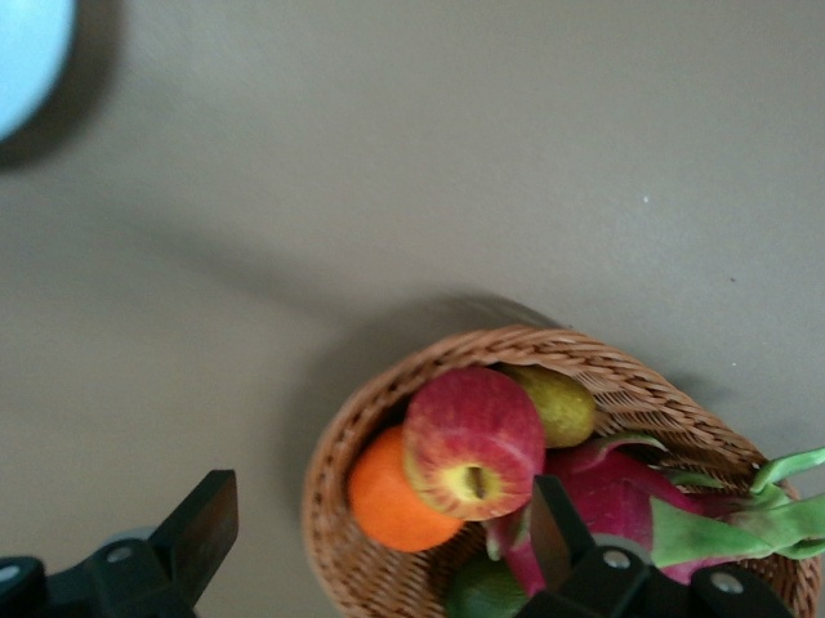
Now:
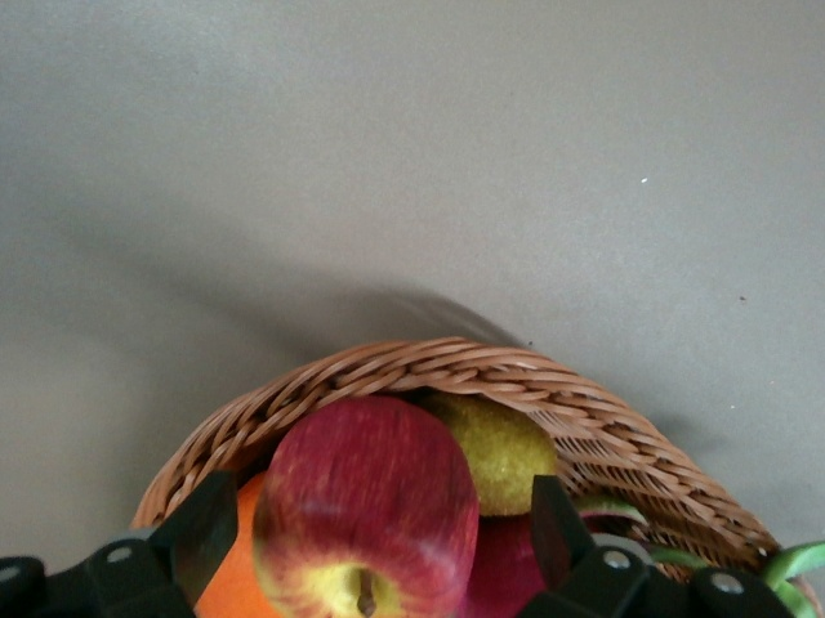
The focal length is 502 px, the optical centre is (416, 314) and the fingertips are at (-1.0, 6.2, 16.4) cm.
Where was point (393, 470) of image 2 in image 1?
[491, 406]
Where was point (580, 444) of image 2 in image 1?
[612, 397]
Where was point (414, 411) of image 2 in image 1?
[497, 374]
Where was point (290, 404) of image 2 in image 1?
[412, 378]
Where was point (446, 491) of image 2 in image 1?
[524, 417]
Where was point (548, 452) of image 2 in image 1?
[589, 402]
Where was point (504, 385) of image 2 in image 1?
[553, 355]
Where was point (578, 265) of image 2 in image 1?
[601, 266]
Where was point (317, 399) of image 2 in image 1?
[430, 373]
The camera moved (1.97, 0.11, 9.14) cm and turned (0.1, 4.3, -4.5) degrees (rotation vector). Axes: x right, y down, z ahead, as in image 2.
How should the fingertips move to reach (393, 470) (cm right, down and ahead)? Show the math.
In image 1: (491, 406)
Lens distortion: small
With the camera's turn undone = (491, 406) rotated by (-0.1, -4.3, 4.5) degrees = (445, 410)
Disparity in y = 410 − 470 = -60 px
Pixels from centre = 410 − 314 = 96 px
Depth = (focal length × move down − pixels from centre × move ahead) ÷ disparity = (502 × 0.11 − 96 × 9.14) ÷ (-60) = (55.22 − 877.44) ÷ (-60) = -822.22 ÷ (-60) = 13.7 cm
Right of the camera = (x − centre x) × depth ÷ focal length = (393 − 416) × 13.7 ÷ 502 = -0.6 cm
Down from the camera = (y − centre y) × depth ÷ focal length = (470 − 314) × 13.7 ÷ 502 = 4.3 cm
Offset = (right, down, depth) − fingertips = (-0.6, 4.3, 13.7) − (-1.0, 6.2, 16.4) = (0.4, -1.9, -2.7) cm
Between the fingers? no
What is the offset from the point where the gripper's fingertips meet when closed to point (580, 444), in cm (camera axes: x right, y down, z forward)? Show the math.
In image 1: (612, 397)
Lens distortion: small
With the camera's turn undone = (612, 397) rotated by (-0.1, -4.3, 4.5) degrees = (563, 409)
Disparity in y = 409 − 444 = -35 px
Pixels from centre = 409 − 314 = 95 px
Depth = (focal length × move down − pixels from centre × move ahead) ÷ disparity = (502 × 0.11 − 95 × 9.14) ÷ (-35) = (55.22 − 868.3) ÷ (-35) = -813.08 ÷ (-35) = 23.2 cm
Right of the camera = (x − centre x) × depth ÷ focal length = (580 − 416) × 23.2 ÷ 502 = 7.6 cm
Down from the camera = (y − centre y) × depth ÷ focal length = (444 − 314) × 23.2 ÷ 502 = 6.0 cm
Offset = (right, down, depth) − fingertips = (7.6, 6.0, 23.2) − (-1.0, 6.2, 16.4) = (8.6, -0.2, 6.8) cm
Between the fingers? no
